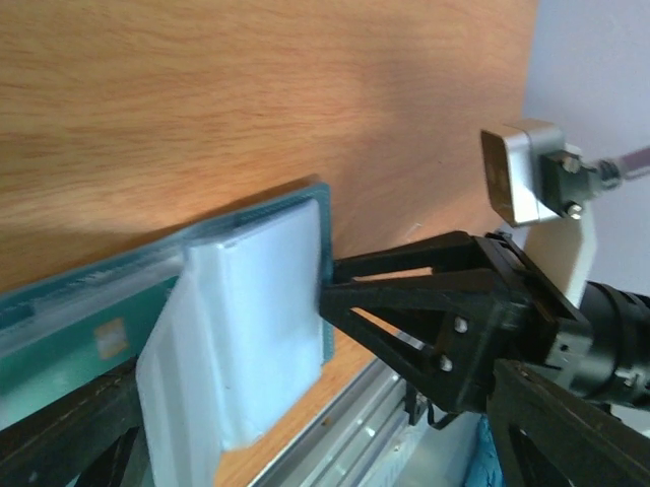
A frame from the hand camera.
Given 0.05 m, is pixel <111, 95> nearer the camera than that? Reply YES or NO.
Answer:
NO
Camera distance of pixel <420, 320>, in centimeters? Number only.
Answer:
20.7
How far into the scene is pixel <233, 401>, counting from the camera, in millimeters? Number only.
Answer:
160
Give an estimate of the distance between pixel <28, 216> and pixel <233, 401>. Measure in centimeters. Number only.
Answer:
10.1
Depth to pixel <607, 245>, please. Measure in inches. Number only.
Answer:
23.2
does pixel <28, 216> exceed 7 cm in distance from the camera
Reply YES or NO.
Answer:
YES
